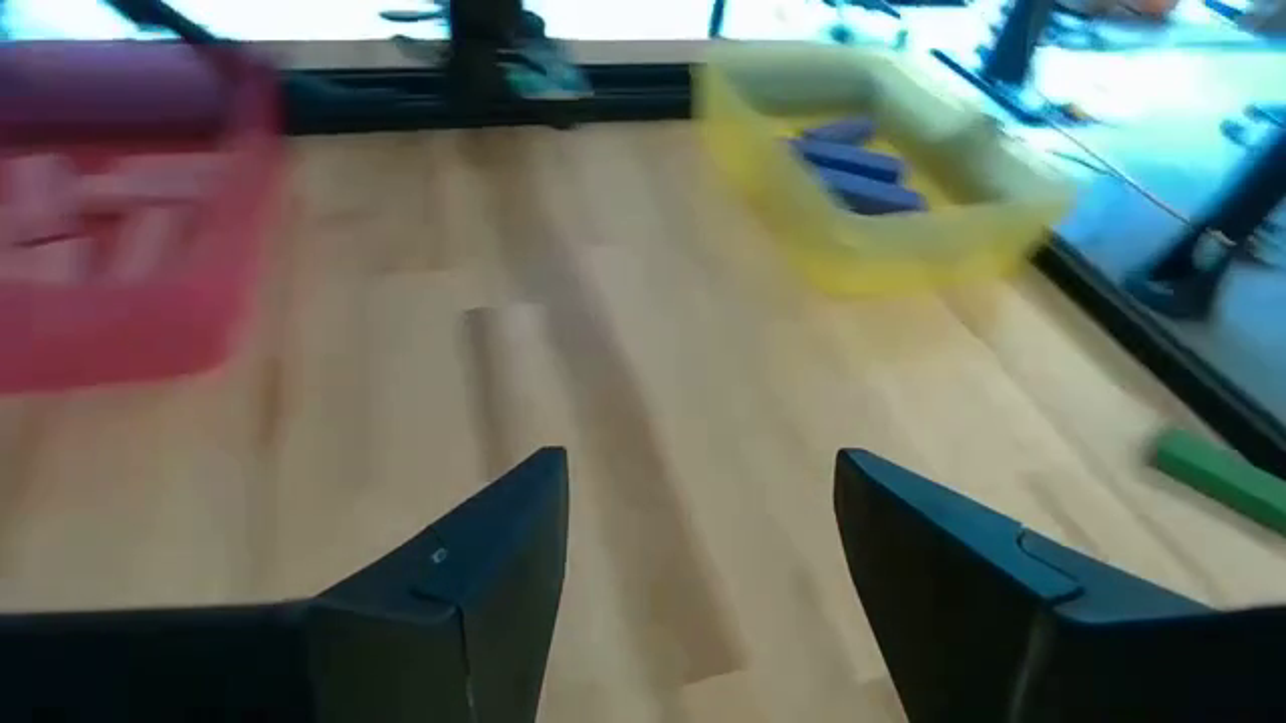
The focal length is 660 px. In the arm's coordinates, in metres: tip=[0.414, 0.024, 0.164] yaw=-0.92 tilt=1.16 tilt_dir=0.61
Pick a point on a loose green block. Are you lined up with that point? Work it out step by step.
Loose green block: at (1216, 468)
Going straight down, the gripper lands: below the image
Gap right in the image ≈ 0.301 m
Gap up in the image ≈ 0.140 m
Image right, in the arm's axes = (cos(yaw), sin(yaw)) = (cos(-0.92), sin(-0.92)) = (0.606, -0.796)
Image up, in the arm's axes = (-sin(yaw), cos(yaw)) = (0.796, 0.606)
Move = gap right × image right + gap up × image up = 0.301 × (0.606, -0.796) + 0.140 × (0.796, 0.606) = (0.294, -0.155) m
Target = tip + move = (0.414, 0.024) + (0.294, -0.155) = (0.708, -0.131) m
Length of the move = √(0.294² + (-0.155)²) = 0.332 m
Lined up (within 0.02 m)? 0.332 ≥ 0.02, so no
